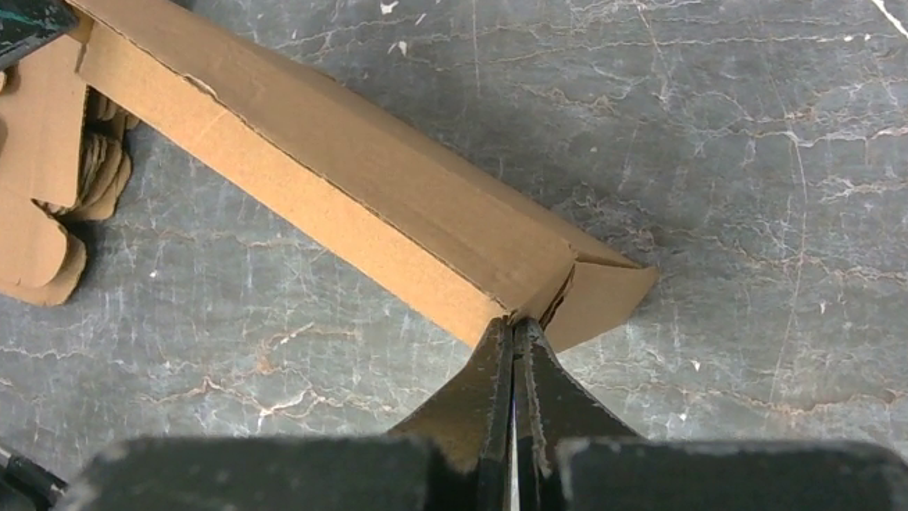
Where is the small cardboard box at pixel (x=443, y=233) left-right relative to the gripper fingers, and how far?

0.8 inches to the left

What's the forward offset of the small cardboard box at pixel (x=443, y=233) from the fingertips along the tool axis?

about 1.2 inches

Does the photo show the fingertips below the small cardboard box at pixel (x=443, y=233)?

yes

